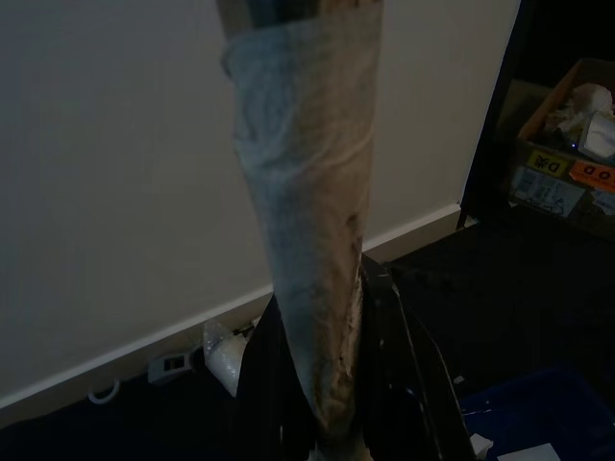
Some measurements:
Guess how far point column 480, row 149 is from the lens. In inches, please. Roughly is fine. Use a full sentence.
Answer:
From where the picture was taken, point column 480, row 149 is about 29 inches away.
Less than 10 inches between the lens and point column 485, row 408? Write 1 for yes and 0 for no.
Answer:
0
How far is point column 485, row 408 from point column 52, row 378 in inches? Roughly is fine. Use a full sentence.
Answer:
A string stretched from point column 485, row 408 to point column 52, row 378 would measure 27 inches.
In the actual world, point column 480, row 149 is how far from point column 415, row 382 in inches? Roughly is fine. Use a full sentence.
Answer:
A straight line from point column 480, row 149 to point column 415, row 382 would be 30 inches long.
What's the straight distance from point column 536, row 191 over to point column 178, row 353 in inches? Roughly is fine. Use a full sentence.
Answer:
Measured point to point, point column 536, row 191 and point column 178, row 353 are 32 inches apart.
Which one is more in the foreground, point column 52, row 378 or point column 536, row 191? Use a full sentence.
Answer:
Weighing point column 52, row 378 against point column 536, row 191 for camera distance, the nearer is point column 52, row 378.
